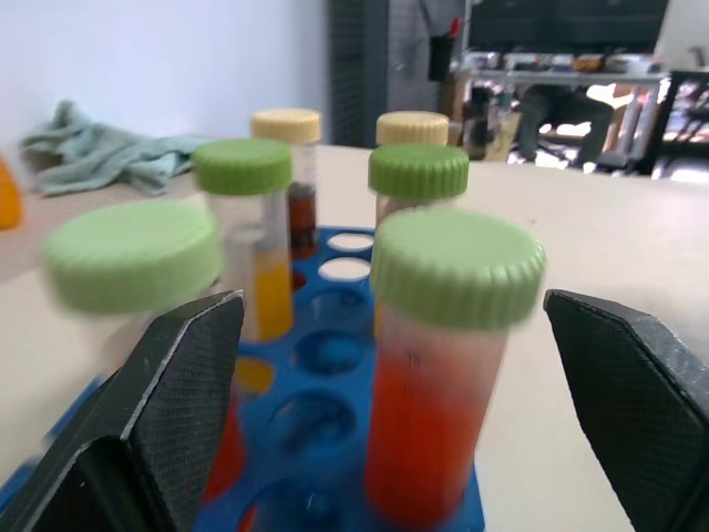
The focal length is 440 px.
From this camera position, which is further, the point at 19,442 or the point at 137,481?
the point at 19,442

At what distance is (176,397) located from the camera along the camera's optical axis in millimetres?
66

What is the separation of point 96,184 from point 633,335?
558 millimetres

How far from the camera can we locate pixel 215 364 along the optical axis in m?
0.083

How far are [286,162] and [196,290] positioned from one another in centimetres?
7.1

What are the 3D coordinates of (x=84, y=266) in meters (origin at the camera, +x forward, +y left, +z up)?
(0.075, 0.046, 0.000)

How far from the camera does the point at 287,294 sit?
172 mm

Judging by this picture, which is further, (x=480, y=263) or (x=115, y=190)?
(x=115, y=190)

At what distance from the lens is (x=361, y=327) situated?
0.601 ft

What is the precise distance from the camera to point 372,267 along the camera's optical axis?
95mm

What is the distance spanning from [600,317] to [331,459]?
0.087 metres

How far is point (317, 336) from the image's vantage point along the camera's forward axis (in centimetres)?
17.9

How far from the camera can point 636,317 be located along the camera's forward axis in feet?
0.249

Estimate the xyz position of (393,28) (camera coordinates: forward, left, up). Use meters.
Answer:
(1.019, -0.100, 0.570)

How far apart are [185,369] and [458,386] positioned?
5.7 cm

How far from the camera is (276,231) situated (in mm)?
155

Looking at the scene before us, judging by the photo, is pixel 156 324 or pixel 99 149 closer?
pixel 156 324

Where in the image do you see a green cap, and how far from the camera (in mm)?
(458, 273), 80 mm
